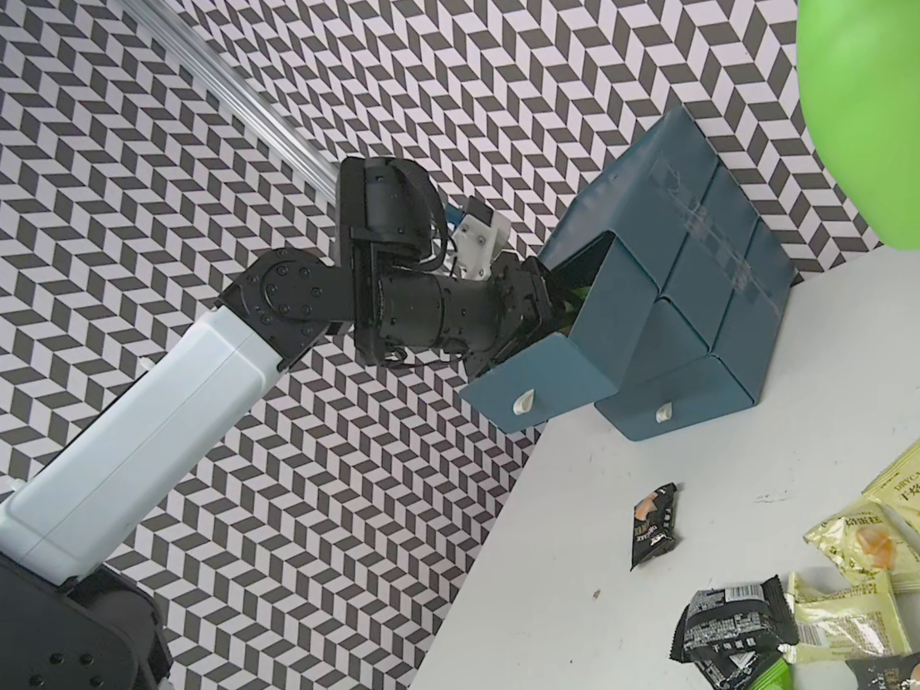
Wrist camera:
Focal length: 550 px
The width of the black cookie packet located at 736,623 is 78 millimeters.
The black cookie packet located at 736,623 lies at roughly 365 millimeters from the camera.
